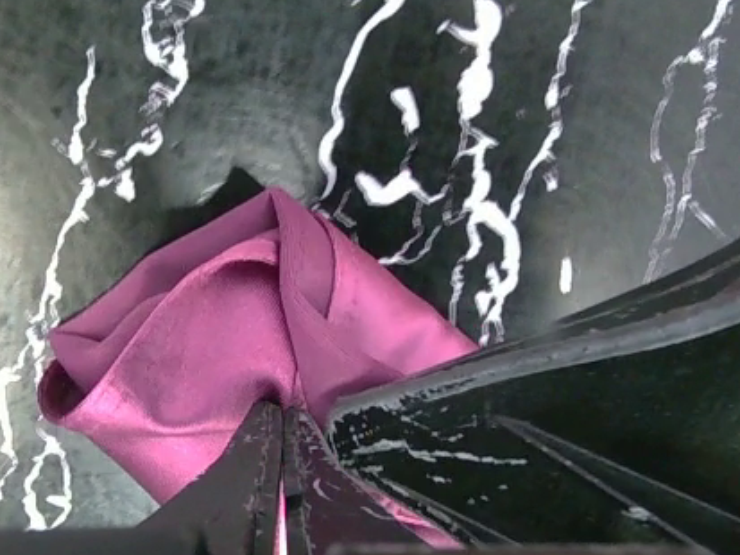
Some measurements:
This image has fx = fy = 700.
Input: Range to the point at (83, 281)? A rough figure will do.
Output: Looks like 16 centimetres.
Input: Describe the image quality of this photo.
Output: The photo is somewhat soft and low in resolution, with bright reflections on the dark surface.
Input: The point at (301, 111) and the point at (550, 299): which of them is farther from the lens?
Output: The point at (550, 299) sits farther back.
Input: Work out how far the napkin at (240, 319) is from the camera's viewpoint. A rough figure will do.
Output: It's 14 centimetres away.
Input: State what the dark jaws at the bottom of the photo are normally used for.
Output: Gripping and picking up objects
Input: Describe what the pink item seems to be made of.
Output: It seems to be made of a smooth, slightly shiny woven fabric.
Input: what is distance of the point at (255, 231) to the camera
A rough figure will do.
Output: 15 centimetres.
